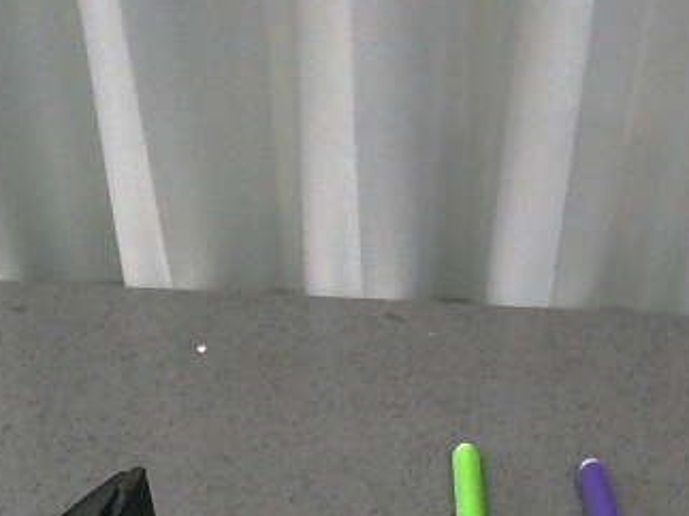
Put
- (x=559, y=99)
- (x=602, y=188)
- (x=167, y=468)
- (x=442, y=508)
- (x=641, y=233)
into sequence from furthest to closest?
(x=641, y=233) → (x=602, y=188) → (x=559, y=99) → (x=167, y=468) → (x=442, y=508)

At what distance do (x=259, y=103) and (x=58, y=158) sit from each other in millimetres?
169

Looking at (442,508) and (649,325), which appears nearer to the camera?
(442,508)

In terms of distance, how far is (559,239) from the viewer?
2.058ft

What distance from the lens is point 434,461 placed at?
19.74 inches

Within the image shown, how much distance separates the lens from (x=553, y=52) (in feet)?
1.853

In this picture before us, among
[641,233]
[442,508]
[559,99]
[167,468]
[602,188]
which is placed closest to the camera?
[442,508]

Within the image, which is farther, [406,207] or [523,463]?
[406,207]

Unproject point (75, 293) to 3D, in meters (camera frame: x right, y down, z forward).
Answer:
(-0.212, 0.029, 0.693)

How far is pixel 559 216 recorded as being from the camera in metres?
0.617

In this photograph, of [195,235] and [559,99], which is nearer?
[559,99]

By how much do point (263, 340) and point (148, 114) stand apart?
0.178 meters

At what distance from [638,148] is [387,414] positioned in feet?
0.908

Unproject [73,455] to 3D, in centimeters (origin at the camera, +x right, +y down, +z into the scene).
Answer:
(-16.1, 11.8, 51.3)

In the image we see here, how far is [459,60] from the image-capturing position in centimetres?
62.0

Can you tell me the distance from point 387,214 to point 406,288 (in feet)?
0.235

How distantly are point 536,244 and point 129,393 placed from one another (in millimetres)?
311

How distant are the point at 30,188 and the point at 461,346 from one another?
1.200ft

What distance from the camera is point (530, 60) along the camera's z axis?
1.898ft

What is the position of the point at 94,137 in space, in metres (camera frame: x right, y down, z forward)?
(-0.185, -0.089, 0.662)

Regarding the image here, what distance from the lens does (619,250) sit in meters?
0.666

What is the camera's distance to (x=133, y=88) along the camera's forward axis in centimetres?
60.0

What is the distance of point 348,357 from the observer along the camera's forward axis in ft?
1.990
